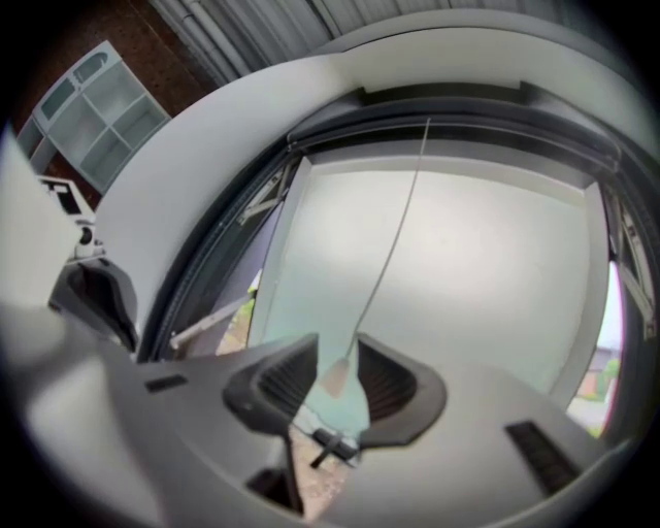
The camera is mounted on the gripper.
Give me the depth of pixel x=233, y=337. Report lengths in millimeters. Tell me briefly. Around 501 millimetres.
Which object lies further away from the lens, pixel x=270, y=150 or pixel x=323, y=392? Tell me briefly. Pixel x=270, y=150 is the farther one.
Find the depth of pixel x=253, y=350. Report lengths in millimeters. Tell me briefly. 67 millimetres from the camera.
depth of pixel x=235, y=132
Report lengths in millimeters. Tell me briefly. Estimated at 330 millimetres.
Estimate how far from the lens pixel x=428, y=129 is. Report lengths in millimeters. Tell me briefly. Looks like 213 millimetres.
